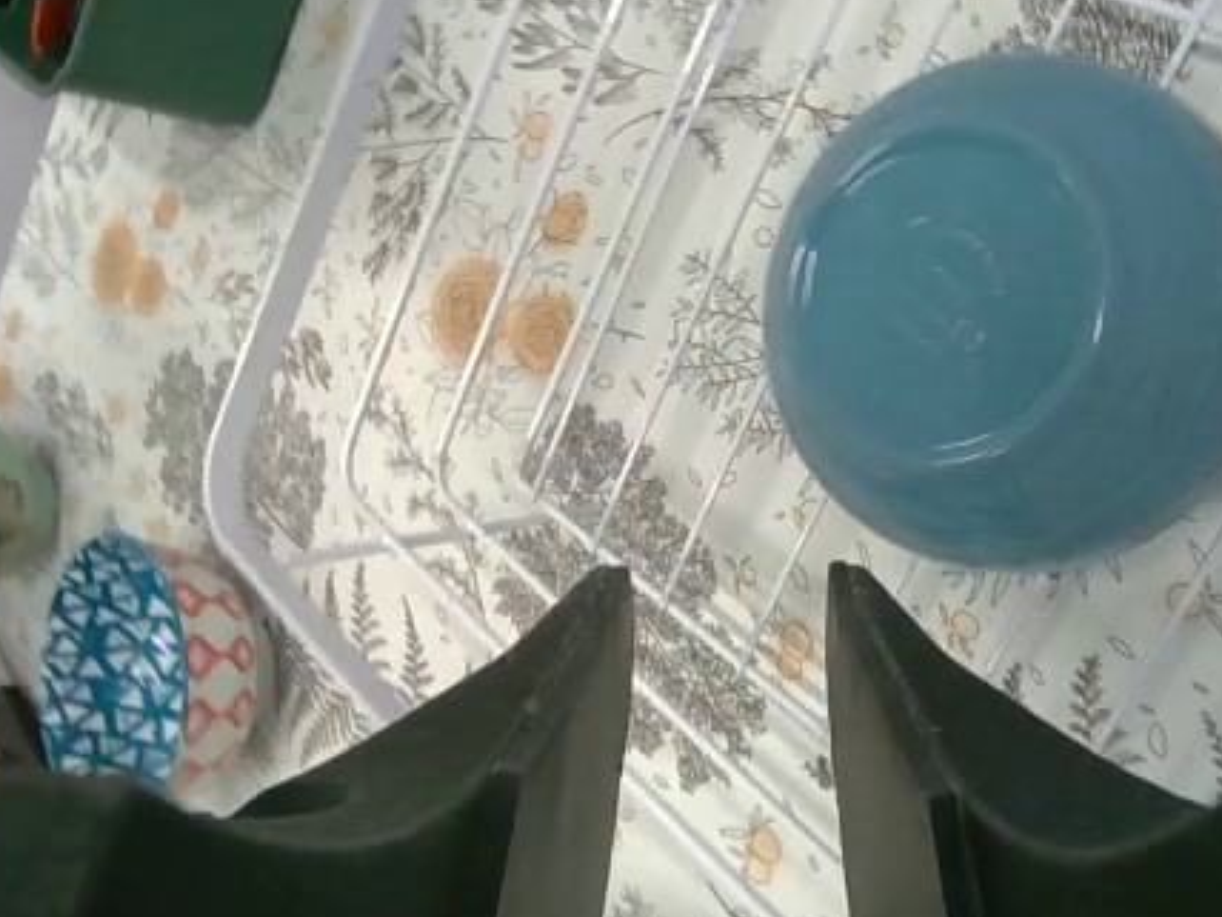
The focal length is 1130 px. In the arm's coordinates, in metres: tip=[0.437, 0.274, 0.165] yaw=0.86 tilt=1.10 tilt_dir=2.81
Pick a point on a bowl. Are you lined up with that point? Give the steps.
Bowl: pixel (1026, 292)
Where the gripper would land if it went straight down: (1046, 582)
Gap right in the picture ≈ 0.010 m
Gap up in the picture ≈ 0.056 m
Picture right, in the arm's axes = (cos(yaw), sin(yaw)) = (cos(0.86), sin(0.86)) = (0.652, 0.758)
Picture up, in the arm's axes = (-sin(yaw), cos(yaw)) = (-0.758, 0.652)
Move = gap right × picture right + gap up × picture up = 0.010 × (0.652, 0.758) + 0.056 × (-0.758, 0.652) = (-0.036, 0.044) m
Goal = tip + move = (0.437, 0.274) + (-0.036, 0.044) = (0.401, 0.318) m
Length of the move = √((-0.036)² + 0.044²) = 0.057 m
Lined up (within 0.02 m)? 0.057 ≥ 0.02, so no
